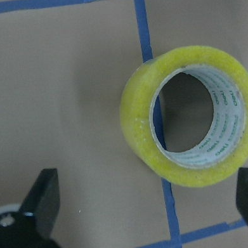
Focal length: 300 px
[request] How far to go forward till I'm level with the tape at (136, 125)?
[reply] 0.060 meters or so.
